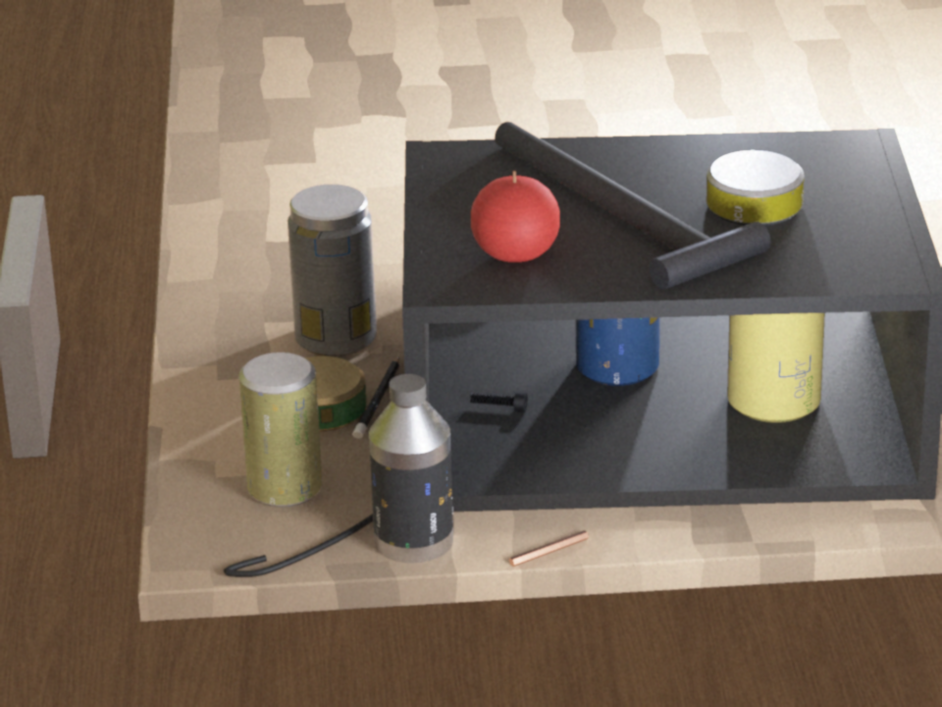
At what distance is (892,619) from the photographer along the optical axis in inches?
149.48

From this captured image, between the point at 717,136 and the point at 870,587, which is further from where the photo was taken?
the point at 870,587

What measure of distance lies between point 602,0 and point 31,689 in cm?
120.5

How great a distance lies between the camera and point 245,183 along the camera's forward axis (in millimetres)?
2958

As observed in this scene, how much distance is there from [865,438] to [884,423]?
0.031m

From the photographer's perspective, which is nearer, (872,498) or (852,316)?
(872,498)

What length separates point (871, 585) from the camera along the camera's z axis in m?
3.867

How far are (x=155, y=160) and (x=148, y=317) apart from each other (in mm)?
593

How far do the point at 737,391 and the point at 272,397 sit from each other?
429mm

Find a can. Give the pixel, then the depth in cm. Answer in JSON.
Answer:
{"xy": [281, 429], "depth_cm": 236.6}

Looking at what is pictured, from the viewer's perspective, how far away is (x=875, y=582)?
3.873 metres

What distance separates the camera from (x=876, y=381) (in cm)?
253.9

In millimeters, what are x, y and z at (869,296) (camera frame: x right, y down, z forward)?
(331, -48, 2294)

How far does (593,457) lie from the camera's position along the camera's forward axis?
2.439 m

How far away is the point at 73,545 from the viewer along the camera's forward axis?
4001 mm

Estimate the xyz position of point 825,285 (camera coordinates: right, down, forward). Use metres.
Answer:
(0.297, -0.057, 2.310)

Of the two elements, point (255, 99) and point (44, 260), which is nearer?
point (255, 99)

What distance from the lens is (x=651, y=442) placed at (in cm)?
245.8
